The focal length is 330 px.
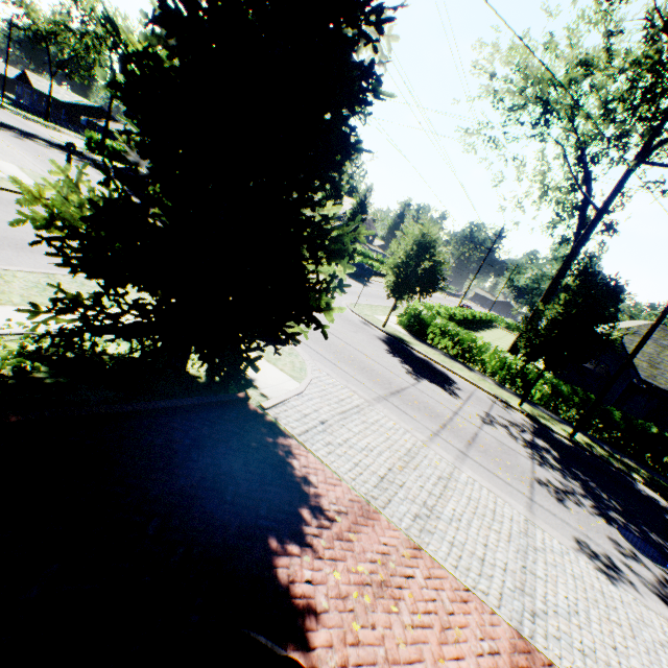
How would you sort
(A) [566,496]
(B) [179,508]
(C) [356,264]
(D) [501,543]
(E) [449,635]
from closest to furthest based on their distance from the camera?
(B) [179,508] → (E) [449,635] → (D) [501,543] → (A) [566,496] → (C) [356,264]

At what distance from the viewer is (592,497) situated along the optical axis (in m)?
10.2

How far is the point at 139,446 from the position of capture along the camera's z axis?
14.6ft

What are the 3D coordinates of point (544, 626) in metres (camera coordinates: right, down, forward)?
(3.20, 4.45, 5.08)

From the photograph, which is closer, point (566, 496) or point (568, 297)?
point (566, 496)

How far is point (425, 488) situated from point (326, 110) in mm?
6979

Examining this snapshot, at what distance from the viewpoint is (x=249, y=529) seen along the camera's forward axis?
4.11 m

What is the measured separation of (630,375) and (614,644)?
943 inches

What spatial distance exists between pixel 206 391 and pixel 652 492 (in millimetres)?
17228

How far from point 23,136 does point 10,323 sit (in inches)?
1480

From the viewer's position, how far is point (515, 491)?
28.0 ft

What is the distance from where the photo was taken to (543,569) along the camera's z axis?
6180 millimetres

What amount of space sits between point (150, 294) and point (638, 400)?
102 feet

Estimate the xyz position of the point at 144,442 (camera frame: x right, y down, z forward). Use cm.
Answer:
(-259, 148, 457)

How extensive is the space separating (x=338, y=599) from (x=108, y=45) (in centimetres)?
6019

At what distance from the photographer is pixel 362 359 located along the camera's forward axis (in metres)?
13.0

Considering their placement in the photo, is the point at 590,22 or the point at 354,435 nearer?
the point at 354,435

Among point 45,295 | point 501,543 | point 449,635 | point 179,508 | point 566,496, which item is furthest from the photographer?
point 566,496

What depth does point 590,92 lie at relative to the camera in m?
17.2

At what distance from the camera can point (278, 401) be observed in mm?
7598

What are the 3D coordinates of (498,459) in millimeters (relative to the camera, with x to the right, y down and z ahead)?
(4845, 3707, 9844)

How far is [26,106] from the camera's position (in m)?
57.8

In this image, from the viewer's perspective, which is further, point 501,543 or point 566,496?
point 566,496
